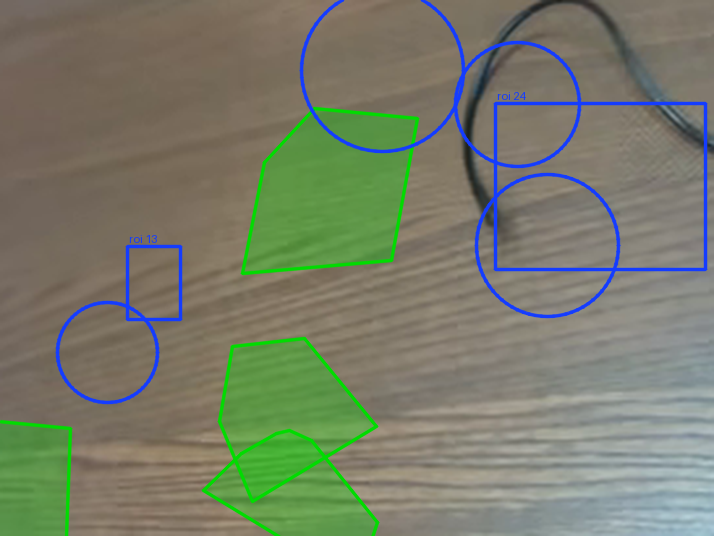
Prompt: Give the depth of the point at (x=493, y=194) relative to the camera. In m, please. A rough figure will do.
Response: 0.49 m.

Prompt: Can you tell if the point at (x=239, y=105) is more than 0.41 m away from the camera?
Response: Yes.

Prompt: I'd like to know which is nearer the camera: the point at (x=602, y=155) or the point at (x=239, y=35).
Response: The point at (x=602, y=155).

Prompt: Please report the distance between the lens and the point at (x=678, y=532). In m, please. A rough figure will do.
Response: 0.36 m.

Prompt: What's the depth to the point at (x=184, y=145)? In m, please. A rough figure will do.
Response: 0.63 m.

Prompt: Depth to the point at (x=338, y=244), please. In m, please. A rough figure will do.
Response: 0.52 m.

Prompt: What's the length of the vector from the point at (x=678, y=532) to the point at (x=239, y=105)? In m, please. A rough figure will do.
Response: 0.42 m.

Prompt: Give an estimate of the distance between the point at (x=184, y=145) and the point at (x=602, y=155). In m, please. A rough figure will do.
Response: 0.30 m.

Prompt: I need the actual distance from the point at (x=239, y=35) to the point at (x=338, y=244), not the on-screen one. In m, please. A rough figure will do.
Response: 0.22 m.

